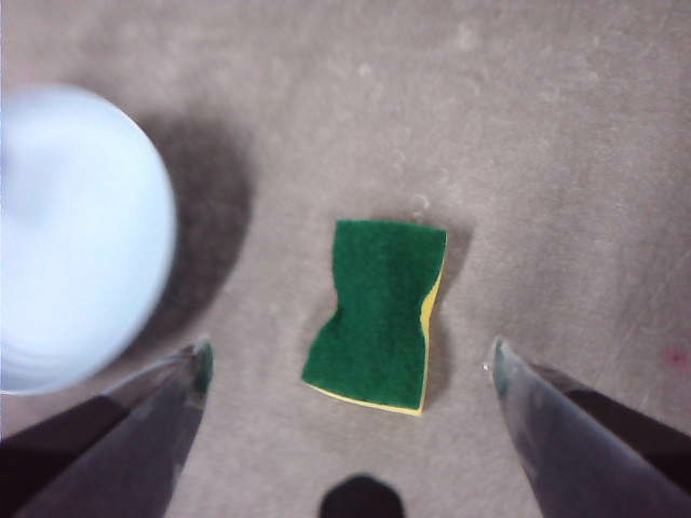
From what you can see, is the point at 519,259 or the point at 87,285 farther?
the point at 87,285

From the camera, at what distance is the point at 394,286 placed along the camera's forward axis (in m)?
0.264

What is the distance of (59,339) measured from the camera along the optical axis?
0.352m

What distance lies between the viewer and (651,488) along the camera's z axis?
0.247 ft

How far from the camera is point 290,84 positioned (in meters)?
0.381

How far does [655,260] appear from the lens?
265 mm

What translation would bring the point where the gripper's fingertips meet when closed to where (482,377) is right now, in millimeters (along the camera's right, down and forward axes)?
(71, 40, 136)

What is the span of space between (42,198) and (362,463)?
337 millimetres

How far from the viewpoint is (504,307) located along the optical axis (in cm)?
27.9

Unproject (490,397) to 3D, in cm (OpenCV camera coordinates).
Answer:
(7.4, 7.6, 26.5)

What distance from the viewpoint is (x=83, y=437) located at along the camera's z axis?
80 millimetres

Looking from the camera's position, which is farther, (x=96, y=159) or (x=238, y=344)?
(x=96, y=159)

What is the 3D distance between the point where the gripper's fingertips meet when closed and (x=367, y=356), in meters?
0.126

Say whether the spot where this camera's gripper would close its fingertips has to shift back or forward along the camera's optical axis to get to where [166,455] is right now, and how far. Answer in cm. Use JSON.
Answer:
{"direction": "back", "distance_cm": 2.9}

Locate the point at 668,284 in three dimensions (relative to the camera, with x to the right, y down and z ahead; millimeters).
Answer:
(167, 14, 259)

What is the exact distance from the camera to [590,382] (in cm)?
25.4

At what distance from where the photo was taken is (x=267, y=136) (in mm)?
369

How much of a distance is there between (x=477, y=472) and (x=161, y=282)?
0.226 meters

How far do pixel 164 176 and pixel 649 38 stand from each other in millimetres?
340

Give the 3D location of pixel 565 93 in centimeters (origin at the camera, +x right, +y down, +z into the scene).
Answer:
(13.5, -10.5, 31.3)

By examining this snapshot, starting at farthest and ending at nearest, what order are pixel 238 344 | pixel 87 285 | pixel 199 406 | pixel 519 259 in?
pixel 87 285 → pixel 238 344 → pixel 519 259 → pixel 199 406

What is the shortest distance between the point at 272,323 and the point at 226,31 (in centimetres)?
26.6

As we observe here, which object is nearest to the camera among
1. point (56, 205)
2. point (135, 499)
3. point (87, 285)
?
point (135, 499)

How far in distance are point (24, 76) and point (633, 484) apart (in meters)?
0.589

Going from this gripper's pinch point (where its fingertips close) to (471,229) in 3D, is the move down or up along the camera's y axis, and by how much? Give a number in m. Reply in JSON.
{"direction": "up", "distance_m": 0.043}

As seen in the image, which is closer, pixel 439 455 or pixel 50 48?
pixel 439 455

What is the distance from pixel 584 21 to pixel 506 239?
0.540 ft
